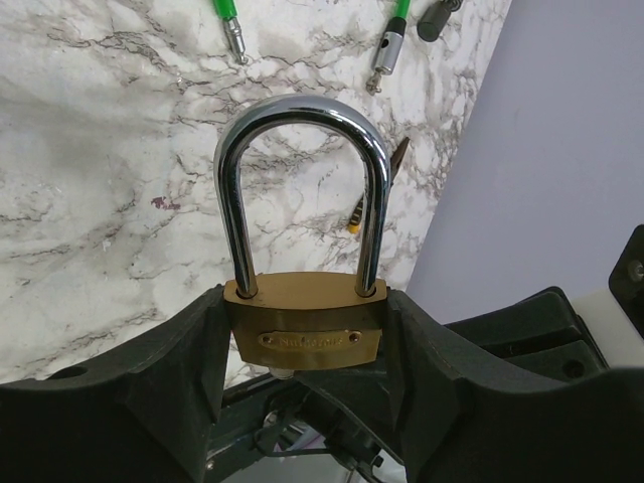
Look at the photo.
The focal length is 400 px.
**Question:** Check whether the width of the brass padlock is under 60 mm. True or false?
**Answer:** True

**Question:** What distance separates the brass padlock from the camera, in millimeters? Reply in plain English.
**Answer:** Measured from the camera, the brass padlock is 127 mm away.

